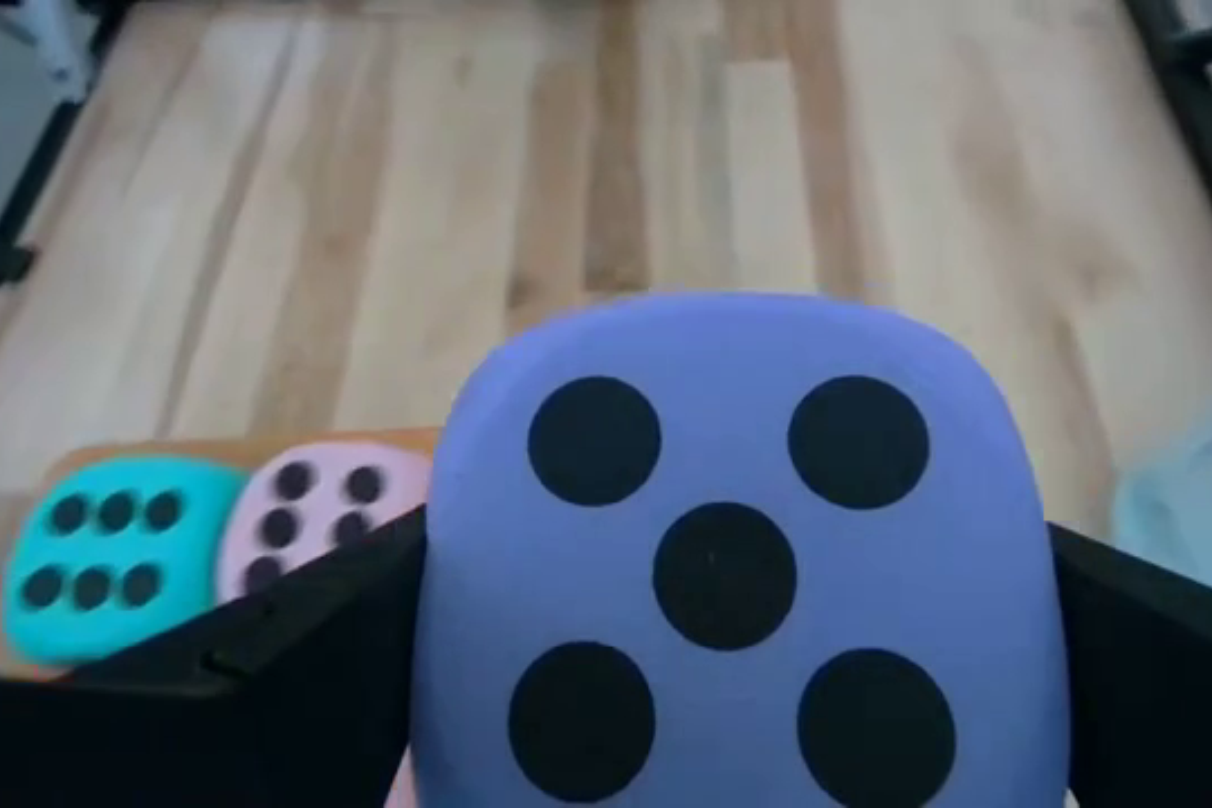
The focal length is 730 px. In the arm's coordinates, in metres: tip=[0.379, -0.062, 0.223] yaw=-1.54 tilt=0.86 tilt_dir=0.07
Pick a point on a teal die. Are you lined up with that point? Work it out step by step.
Teal die: pixel (113, 559)
Going straight down, the gripper lands at: (721, 530)
Gap right in the picture ≈ -0.225 m
Gap up in the picture ≈ 0.044 m (measured in the arm's xy plane; from this camera angle, the point appears below the landing spot)
Picture right, in the arm's axes = (cos(yaw), sin(yaw)) = (cos(-1.54), sin(-1.54)) = (0.031, -1.000)
Picture up, in the arm's axes = (-sin(yaw), cos(yaw)) = (1.000, 0.031)
Move = gap right * picture right + gap up * picture up = -0.225 * (0.031, -1.000) + 0.044 * (1.000, 0.031) = (0.037, 0.226) m
Target = tip + move = (0.379, -0.062) + (0.037, 0.226) = (0.416, 0.164) m
Distance to move = sqrt(0.037^2 + 0.226^2) = 0.229 m
Lined up (within 0.02 m)? 0.229 >= 0.02, so no
